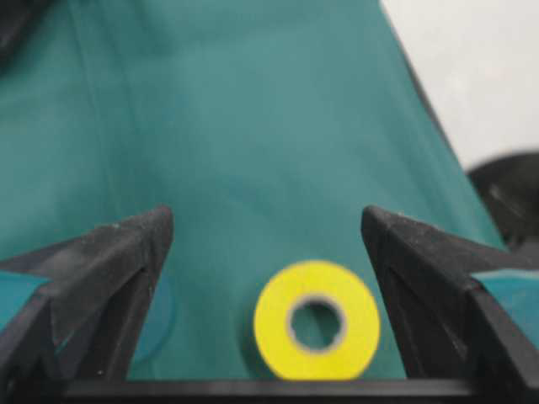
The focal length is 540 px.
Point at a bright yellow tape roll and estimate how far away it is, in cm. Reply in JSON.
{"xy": [326, 282], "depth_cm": 33.5}
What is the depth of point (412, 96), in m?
0.402
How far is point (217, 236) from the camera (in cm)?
36.8
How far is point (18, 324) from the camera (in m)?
0.089
